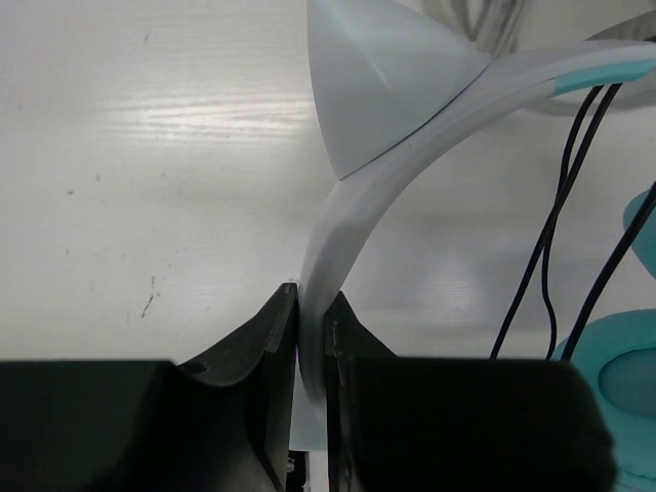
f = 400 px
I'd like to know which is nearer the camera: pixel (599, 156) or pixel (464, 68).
pixel (464, 68)
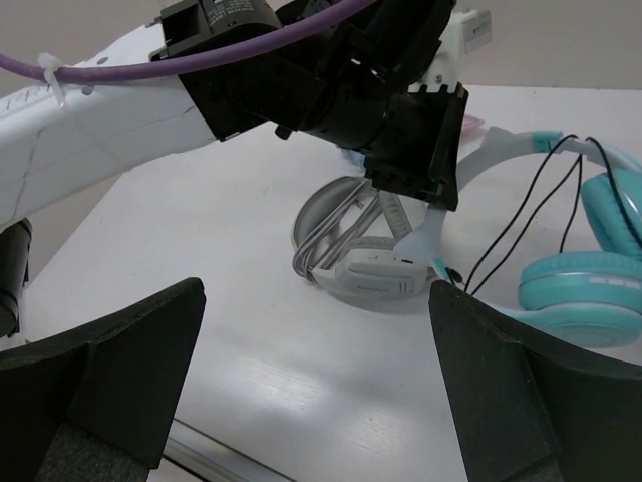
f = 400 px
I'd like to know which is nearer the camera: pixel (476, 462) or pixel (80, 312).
pixel (476, 462)
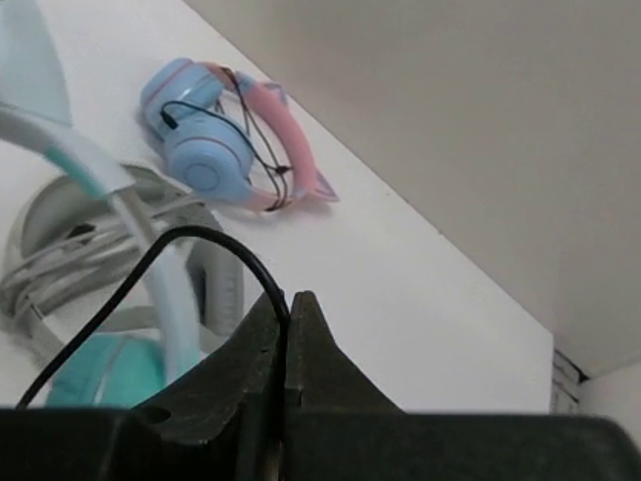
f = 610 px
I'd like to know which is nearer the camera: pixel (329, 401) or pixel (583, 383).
pixel (329, 401)
